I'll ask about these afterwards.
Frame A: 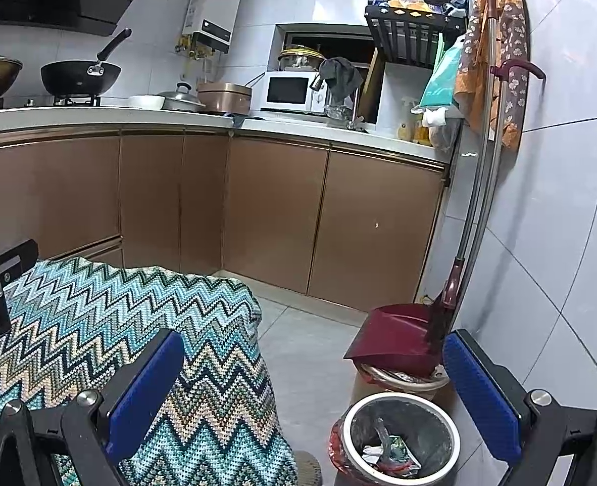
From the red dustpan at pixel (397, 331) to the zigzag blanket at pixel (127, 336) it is 679 millimeters.
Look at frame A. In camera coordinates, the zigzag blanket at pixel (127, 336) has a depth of 394 millimeters.
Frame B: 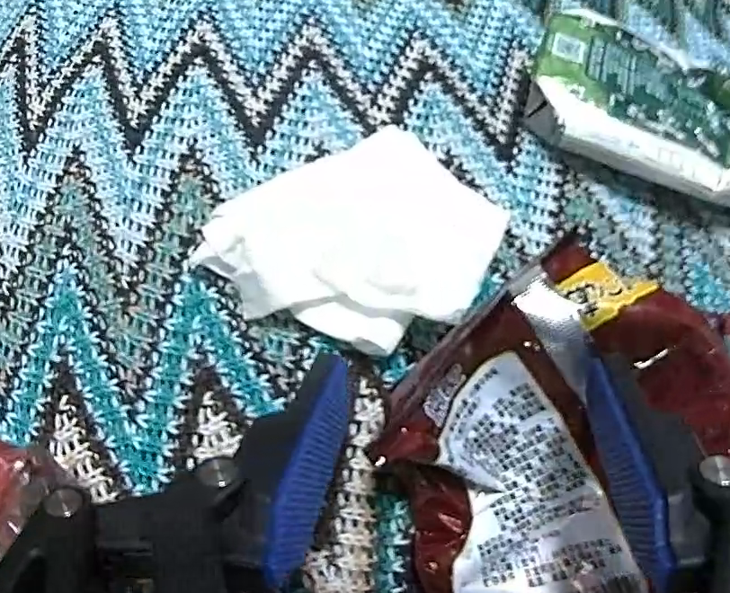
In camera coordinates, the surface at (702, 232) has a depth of 184 millimeters.
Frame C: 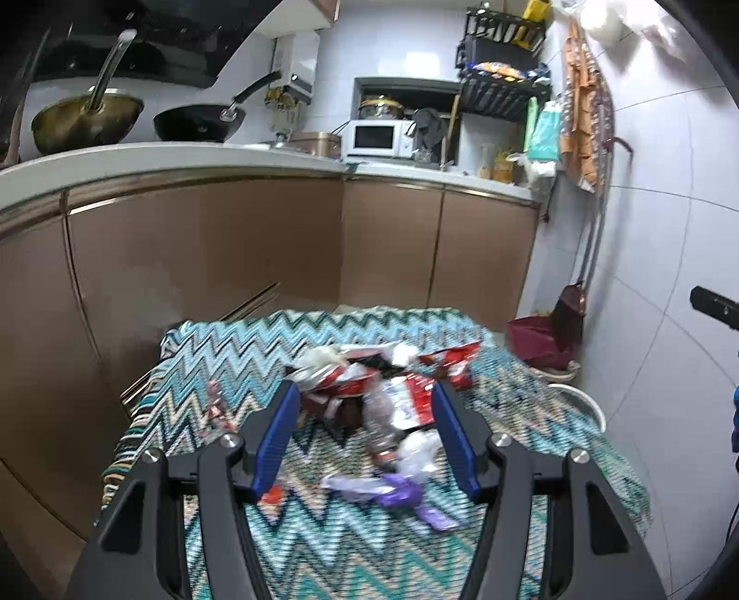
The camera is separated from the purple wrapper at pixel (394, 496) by 210 millimeters.
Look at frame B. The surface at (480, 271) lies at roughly 147 millimeters from the camera.
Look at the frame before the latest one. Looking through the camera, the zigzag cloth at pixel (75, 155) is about 164 millimeters away.
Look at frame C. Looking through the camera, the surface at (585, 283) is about 711 millimeters away.
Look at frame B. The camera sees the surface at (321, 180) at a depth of 155 millimeters.
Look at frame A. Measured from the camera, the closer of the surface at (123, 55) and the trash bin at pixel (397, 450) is the trash bin at pixel (397, 450).
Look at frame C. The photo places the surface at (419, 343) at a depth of 490 millimeters.
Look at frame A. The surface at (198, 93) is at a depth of 1568 millimeters.
